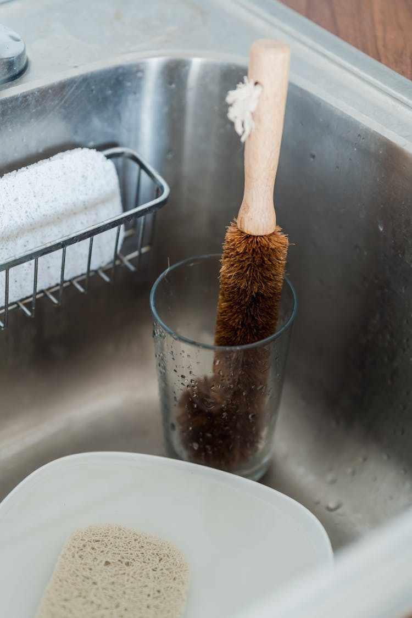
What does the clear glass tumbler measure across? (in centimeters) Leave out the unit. 8.2
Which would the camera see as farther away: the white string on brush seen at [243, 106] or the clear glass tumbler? clear glass tumbler
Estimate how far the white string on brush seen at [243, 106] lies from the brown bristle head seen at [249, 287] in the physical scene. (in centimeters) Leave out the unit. 11.8
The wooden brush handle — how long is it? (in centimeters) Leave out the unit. 10.2
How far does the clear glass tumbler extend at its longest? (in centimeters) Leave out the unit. 13.9
